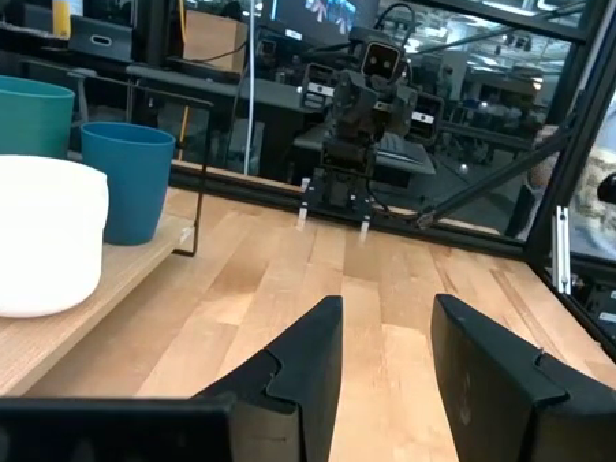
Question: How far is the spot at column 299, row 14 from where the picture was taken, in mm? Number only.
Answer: 1100

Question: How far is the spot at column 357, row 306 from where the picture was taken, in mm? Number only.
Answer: 508

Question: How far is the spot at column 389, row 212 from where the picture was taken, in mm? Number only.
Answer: 818

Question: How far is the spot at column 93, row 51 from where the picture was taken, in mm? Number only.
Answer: 2013

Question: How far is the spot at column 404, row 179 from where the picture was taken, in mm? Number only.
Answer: 1155

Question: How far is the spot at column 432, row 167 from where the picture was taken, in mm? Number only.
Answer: 1192

